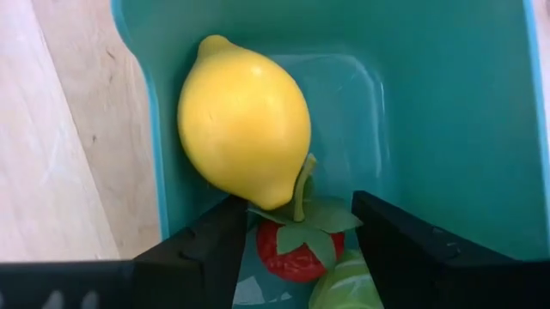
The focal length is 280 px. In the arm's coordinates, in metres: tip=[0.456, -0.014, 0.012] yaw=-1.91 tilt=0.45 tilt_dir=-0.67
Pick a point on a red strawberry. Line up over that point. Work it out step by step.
Red strawberry: at (296, 266)
Going straight down, the gripper lands at: (302, 205)
Error right in the picture: about -0.004 m
Error up in the picture: about -0.021 m
Picture right, in the arm's axes = (cos(yaw), sin(yaw)) = (cos(-1.91), sin(-1.91)) = (-0.333, -0.943)
Picture up, in the arm's axes = (-sin(yaw), cos(yaw)) = (0.943, -0.333)
Move = error right * picture right + error up * picture up = -0.004 * (-0.333, -0.943) + (-0.021) * (0.943, -0.333) = (-0.018, 0.011) m
New position = tip + move = (0.456, -0.014) + (-0.018, 0.011) = (0.438, -0.003) m
Distance to move = sqrt((-0.018)^2 + 0.011^2) = 0.021 m
Lined up already (within 0.02 m)? 0.021 >= 0.02, so no
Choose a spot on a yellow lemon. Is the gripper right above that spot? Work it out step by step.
Yellow lemon: at (243, 112)
Going straight down, the gripper lands at: (302, 205)
Error right in the picture: about -0.024 m
Error up in the picture: about 0.030 m
Picture right, in the arm's axes = (cos(yaw), sin(yaw)) = (cos(-1.91), sin(-1.91)) = (-0.333, -0.943)
Picture up, in the arm's axes = (-sin(yaw), cos(yaw)) = (0.943, -0.333)
Move = error right * picture right + error up * picture up = -0.024 * (-0.333, -0.943) + 0.030 * (0.943, -0.333) = (0.036, 0.013) m
New position = tip + move = (0.456, -0.014) + (0.036, 0.013) = (0.492, -0.001) m
Distance to move = sqrt(0.036^2 + 0.013^2) = 0.038 m
Lined up (within 0.02 m)? 0.038 >= 0.02, so no
